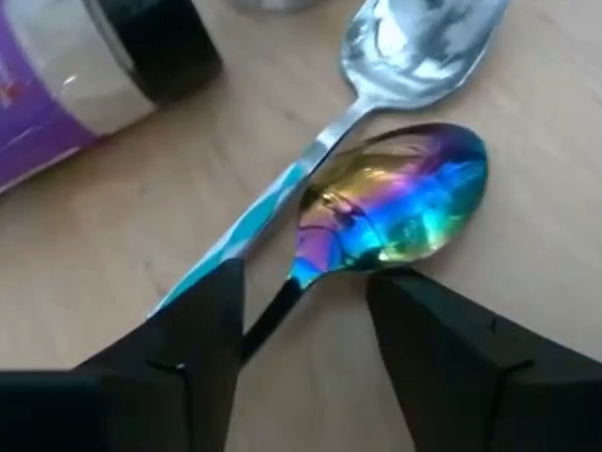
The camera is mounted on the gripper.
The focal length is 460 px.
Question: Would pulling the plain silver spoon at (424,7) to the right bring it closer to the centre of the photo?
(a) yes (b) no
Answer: (b) no

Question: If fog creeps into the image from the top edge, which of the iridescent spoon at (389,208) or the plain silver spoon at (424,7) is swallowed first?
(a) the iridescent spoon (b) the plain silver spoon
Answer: (b) the plain silver spoon

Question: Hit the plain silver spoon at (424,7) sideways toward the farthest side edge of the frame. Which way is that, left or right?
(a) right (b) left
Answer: (b) left

